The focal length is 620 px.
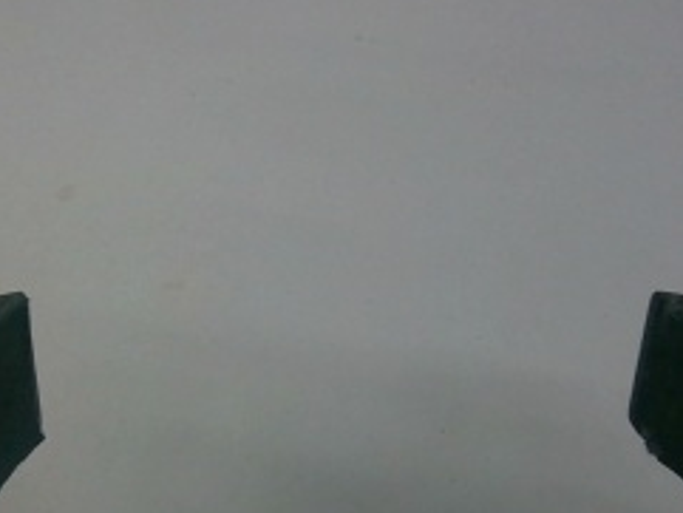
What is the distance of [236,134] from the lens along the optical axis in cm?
23.7

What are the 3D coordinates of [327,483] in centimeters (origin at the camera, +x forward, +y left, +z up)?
(14.9, 0.4, -5.5)

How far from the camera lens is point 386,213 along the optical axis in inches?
8.21

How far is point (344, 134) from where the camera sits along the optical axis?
23.7 centimetres

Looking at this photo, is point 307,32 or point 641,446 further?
point 307,32

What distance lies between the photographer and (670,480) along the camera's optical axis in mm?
154

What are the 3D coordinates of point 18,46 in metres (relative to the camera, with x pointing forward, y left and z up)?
(0.281, 0.154, 0.100)

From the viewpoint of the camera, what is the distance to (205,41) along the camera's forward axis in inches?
11.14

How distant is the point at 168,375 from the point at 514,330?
0.322 feet

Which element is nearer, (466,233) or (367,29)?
(466,233)

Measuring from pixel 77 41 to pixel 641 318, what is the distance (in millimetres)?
262

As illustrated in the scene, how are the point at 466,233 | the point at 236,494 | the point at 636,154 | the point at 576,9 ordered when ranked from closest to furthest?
the point at 236,494
the point at 466,233
the point at 636,154
the point at 576,9

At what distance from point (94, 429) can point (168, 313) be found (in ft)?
0.132

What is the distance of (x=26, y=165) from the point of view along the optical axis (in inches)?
8.83

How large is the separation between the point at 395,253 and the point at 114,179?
0.346 ft

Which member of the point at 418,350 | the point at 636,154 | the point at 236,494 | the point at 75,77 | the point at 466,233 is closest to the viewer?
the point at 236,494

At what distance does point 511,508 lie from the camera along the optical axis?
14.7 centimetres

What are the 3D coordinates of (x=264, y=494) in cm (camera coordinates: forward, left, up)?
(14.6, 1.9, -5.8)

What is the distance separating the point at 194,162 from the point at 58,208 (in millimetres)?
51

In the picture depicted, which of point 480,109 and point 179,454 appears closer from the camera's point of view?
point 179,454

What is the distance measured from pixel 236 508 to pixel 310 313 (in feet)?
0.196

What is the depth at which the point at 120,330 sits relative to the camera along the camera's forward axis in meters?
0.176

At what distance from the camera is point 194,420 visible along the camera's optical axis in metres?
0.158
